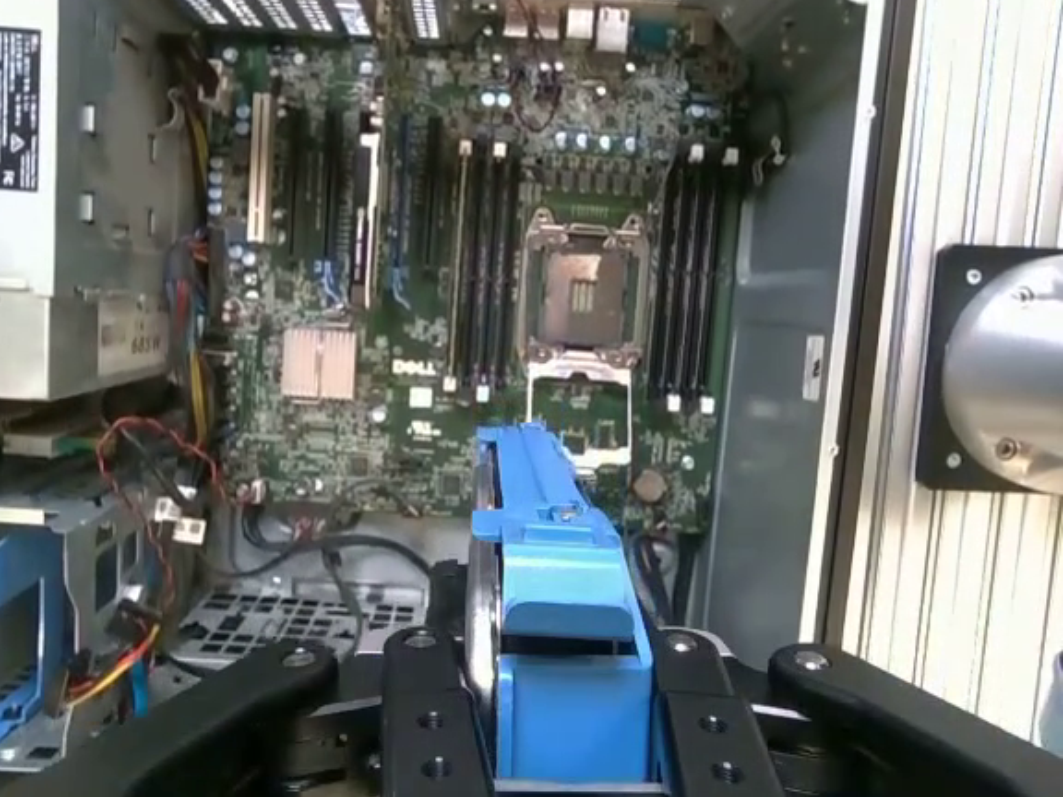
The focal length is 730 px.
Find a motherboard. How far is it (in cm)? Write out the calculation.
Pixel: (482, 233)
Opposite edges: (452, 513), (483, 35)
Size in the image = √((483 - 452)² + (513 - 35)²) = 479 px
Actual size ≈ 29.1 cm
Depth = focal length × actual size / size in the image = 730 × 29.1 / 479 = 44.3 cm
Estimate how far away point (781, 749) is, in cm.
10.8
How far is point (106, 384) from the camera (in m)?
0.354
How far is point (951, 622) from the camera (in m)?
0.498
